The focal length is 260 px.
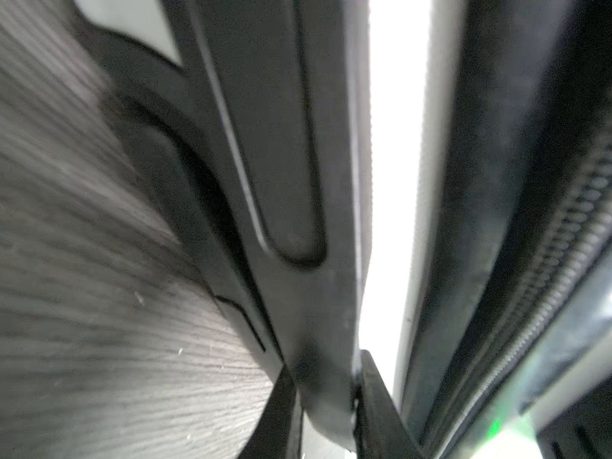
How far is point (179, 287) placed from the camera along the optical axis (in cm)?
10.6

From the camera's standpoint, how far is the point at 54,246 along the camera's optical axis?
0.07 m

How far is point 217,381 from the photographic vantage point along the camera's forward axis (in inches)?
5.30

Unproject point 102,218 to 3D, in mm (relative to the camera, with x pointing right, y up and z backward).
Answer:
(-56, 3, -76)

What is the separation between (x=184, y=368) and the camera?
11.2 cm

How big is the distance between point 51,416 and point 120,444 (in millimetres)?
28

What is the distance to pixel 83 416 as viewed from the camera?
0.08 meters

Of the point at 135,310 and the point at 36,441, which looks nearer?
the point at 36,441

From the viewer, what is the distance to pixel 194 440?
0.12m

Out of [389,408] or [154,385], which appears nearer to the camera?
[389,408]

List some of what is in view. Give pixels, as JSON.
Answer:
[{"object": "black side handle", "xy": [280, 159]}]

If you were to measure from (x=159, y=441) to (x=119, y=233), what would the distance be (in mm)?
76

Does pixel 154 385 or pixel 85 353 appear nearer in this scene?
pixel 85 353

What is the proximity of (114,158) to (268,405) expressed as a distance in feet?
0.25

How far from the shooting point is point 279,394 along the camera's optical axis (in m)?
0.07

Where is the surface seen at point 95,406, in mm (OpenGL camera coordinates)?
(-60, -47, -80)

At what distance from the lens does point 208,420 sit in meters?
0.13

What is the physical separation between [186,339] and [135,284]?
0.04m
